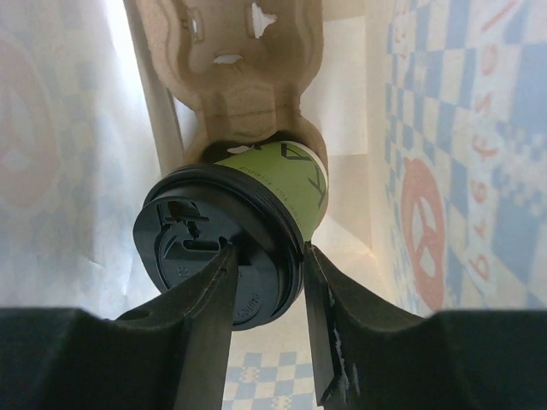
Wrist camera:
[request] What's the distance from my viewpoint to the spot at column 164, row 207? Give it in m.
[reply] It's about 0.149 meters away.
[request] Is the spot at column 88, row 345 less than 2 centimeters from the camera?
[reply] No.
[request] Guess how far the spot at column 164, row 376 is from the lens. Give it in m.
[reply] It's about 0.057 meters away.
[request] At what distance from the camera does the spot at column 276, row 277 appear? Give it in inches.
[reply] 5.9 inches, roughly.
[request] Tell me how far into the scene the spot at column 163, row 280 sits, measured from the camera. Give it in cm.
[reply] Depth: 16.4 centimeters.
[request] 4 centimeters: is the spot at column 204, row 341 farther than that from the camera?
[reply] Yes.
